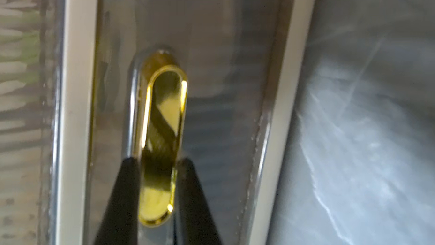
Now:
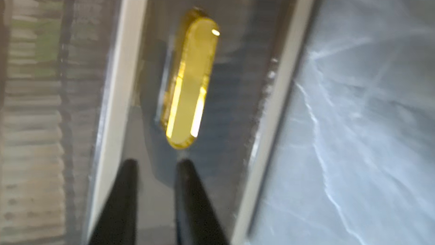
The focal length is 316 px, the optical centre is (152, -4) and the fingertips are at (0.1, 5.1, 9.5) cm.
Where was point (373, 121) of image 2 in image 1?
[360, 117]
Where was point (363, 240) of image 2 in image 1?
out of view
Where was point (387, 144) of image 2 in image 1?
[376, 142]
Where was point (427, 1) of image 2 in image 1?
out of view
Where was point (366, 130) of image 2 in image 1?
[354, 127]
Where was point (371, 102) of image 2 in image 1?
[356, 96]
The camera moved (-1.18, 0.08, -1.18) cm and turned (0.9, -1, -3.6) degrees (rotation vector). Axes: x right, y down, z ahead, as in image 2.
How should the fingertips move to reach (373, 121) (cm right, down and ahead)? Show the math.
Match in image 1: (360, 117)
Lens distortion: small
Corrected for the turn = (360, 117) rotated by (-0.9, 1, 3.6) degrees = (361, 137)
Disparity in y = 137 - 121 = 16 px
Pixels from centre = 137 - (-4) = 141 px
Depth = (focal length * move down - pixels from centre * move ahead) / disparity = (316 * 0.08 - 141 * (-1.18)) / 16 = (25.28 - (-166.38)) / 16 = 191.66 / 16 = 12.0 cm
Right of the camera ≈ 8.4 cm
Down from the camera ≈ 4.4 cm
Offset = (right, down, depth) - fingertips = (8.4, 4.4, 12.0) - (0.1, 5.1, 9.5) = (8.3, -0.7, 2.5) cm
Between the fingers? no
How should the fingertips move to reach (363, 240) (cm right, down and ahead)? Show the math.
Match in image 1: out of view, so can't triangulate
Depth ≈ 11.2 cm
Right of the camera ≈ 7.5 cm
Down from the camera ≈ 8.1 cm
Offset = (right, down, depth) - fingertips = (7.5, 8.1, 11.2) - (0.1, 5.1, 9.5) = (7.4, 3.0, 1.7) cm
Between the fingers? no
